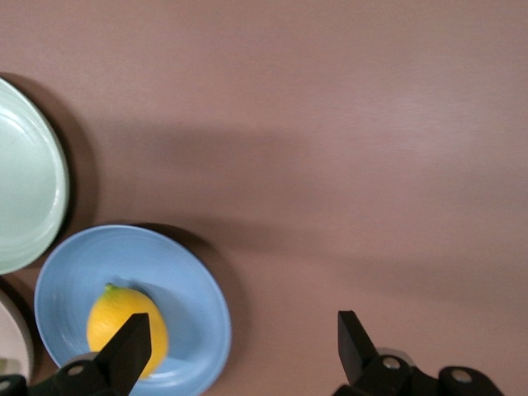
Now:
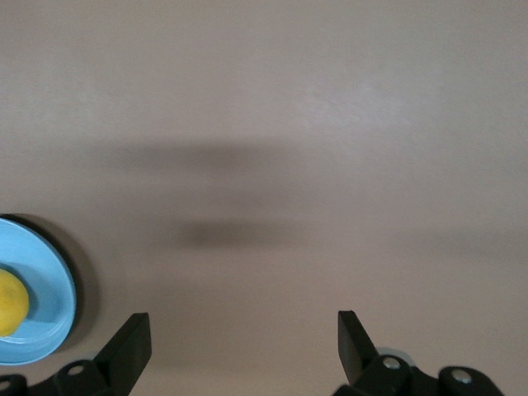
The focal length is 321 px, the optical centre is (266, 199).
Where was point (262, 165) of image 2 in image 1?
[503, 203]
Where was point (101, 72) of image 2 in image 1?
[313, 58]
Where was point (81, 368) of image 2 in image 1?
on the gripper
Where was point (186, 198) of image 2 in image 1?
[389, 232]
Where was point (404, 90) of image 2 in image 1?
out of view
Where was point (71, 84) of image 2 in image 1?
[267, 70]
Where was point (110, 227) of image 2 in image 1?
[278, 256]
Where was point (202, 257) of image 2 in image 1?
[392, 307]
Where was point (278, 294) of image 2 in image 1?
[481, 362]
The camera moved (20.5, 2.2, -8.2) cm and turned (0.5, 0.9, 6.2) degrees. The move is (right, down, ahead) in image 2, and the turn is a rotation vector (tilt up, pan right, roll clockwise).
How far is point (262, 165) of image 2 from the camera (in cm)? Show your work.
Same point in image 1: (503, 203)
Lens distortion: small
With the camera's turn undone = (503, 203) rotated by (-0.5, -0.9, -6.2) degrees = (494, 181)
Disparity in x = 494 - 262 = 232 px
Pixels from centre = 494 - 266 = 228 px
Depth = (focal length * move right - pixels from centre * move ahead) / disparity = (321 * 20.5 - 228 * (-8.2)) / 232 = (6580.5 - (-1869.6)) / 232 = 8450.1 / 232 = 36.4 cm
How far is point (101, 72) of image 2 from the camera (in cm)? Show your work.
Same point in image 1: (313, 58)
Lens distortion: small
With the camera's turn undone = (313, 58) rotated by (-0.5, -0.9, -6.2) degrees = (292, 58)
Disparity in x = 292 - 101 = 191 px
Pixels from centre = 292 - 266 = 26 px
Depth = (focal length * move right - pixels from centre * move ahead) / disparity = (321 * 20.5 - 26 * (-8.2)) / 191 = (6580.5 - (-213.2)) / 191 = 6793.7 / 191 = 35.6 cm
